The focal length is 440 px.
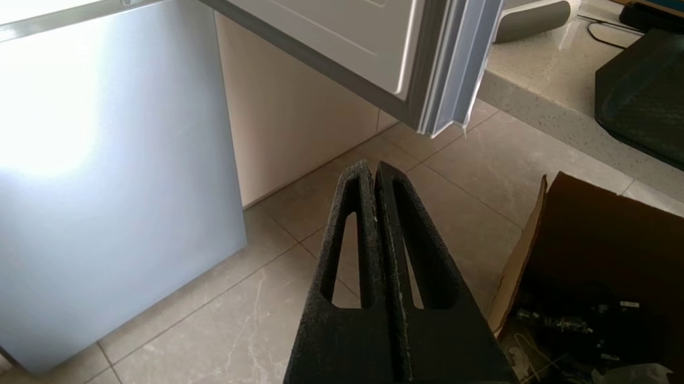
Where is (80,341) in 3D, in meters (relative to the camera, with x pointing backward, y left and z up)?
(-1.096, 0.658, -0.377)

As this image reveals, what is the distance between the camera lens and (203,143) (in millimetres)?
1028

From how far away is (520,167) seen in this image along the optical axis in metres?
1.775

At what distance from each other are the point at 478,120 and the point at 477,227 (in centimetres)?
63.1

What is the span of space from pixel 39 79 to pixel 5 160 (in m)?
0.156

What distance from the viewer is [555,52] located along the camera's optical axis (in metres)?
0.596

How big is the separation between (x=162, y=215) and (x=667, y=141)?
983 millimetres

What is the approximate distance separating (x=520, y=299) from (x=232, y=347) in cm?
83.8

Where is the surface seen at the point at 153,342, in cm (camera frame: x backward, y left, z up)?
(-117.9, 50.7, -40.5)

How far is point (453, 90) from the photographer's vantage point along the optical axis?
0.504 m

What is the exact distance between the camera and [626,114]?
1.633 ft

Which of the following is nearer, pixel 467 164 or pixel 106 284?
pixel 106 284

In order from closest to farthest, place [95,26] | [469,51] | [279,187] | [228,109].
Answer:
[469,51] → [95,26] → [228,109] → [279,187]

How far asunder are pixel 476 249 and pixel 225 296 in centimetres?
81.3

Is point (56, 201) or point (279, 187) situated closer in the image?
point (56, 201)

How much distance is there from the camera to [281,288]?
1.316 meters

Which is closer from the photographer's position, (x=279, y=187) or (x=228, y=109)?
(x=228, y=109)

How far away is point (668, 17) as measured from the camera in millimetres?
643

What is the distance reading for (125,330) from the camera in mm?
1195

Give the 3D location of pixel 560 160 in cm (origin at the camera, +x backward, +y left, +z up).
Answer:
(-181.8, -90.3, 13.2)

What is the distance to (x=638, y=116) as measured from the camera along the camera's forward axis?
0.498 metres

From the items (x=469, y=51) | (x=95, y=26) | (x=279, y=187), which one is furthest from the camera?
(x=279, y=187)

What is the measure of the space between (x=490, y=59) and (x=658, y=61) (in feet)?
0.696
